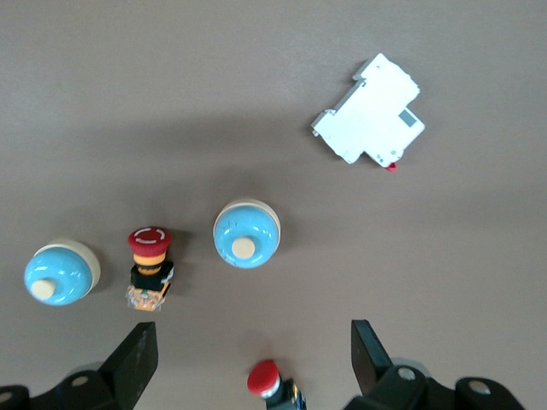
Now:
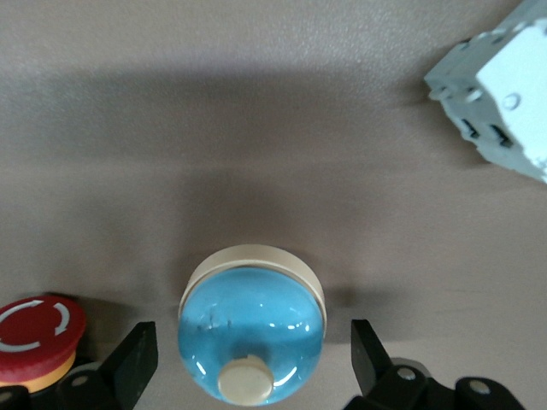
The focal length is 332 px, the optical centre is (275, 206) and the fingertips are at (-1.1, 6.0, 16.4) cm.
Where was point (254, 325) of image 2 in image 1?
[247, 226]
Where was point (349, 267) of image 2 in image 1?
[290, 208]
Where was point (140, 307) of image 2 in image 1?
[195, 232]
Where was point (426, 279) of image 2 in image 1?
[325, 212]
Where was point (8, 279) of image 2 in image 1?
[134, 220]
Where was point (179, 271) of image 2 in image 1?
[213, 212]
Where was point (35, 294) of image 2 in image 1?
[146, 226]
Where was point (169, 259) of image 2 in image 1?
[208, 207]
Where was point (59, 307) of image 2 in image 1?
[159, 231]
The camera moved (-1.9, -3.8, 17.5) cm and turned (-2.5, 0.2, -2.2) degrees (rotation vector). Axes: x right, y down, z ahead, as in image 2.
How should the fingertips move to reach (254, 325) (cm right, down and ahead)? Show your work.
In image 1: (247, 226)
Lens distortion: small
Without the rotation = (247, 226) rotated by (2.5, -0.2, 2.2) degrees = (245, 210)
Parallax in y = 210 − 325 = -115 px
Pixels from centre = 210 − 206 = 4 px
Depth = (focal length × move down − pixels from centre × move ahead) ÷ parallax = (332 × (-3.8) − 4 × 17.5) ÷ (-115) = (-1261.6 − 70) ÷ (-115) = -1331.6 ÷ (-115) = 11.6 cm
Right of the camera = (x − centre x) × depth ÷ focal length = (254 − 275) × 11.6 ÷ 332 = -0.7 cm
Down from the camera = (y − centre y) × depth ÷ focal length = (325 − 206) × 11.6 ÷ 332 = 4.2 cm
From the fingertips = (right, down, depth) − fingertips = (-0.7, 4.2, 11.6) − (-1.1, 6.0, 16.4) = (0.4, -1.8, -4.8) cm
Between the fingers? no
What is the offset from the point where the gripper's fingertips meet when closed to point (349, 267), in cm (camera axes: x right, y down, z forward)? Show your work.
In image 1: (290, 208)
Lens distortion: small
Without the rotation = (290, 208) rotated by (2.5, -0.2, 2.2) degrees = (289, 194)
Parallax in y = 194 − 267 = -73 px
Pixels from centre = 194 − 206 = -12 px
Depth = (focal length × move down − pixels from centre × move ahead) ÷ parallax = (332 × (-3.8) − (-12) × 17.5) ÷ (-73) = (-1261.6 − (-210)) ÷ (-73) = -1051.6 ÷ (-73) = 14.4 cm
Right of the camera = (x − centre x) × depth ÷ focal length = (349 − 275) × 14.4 ÷ 332 = 3.2 cm
Down from the camera = (y − centre y) × depth ÷ focal length = (267 − 206) × 14.4 ÷ 332 = 2.6 cm
From the fingertips = (right, down, depth) − fingertips = (3.2, 2.6, 14.4) − (-1.1, 6.0, 16.4) = (4.3, -3.4, -2.0) cm
Between the fingers? no
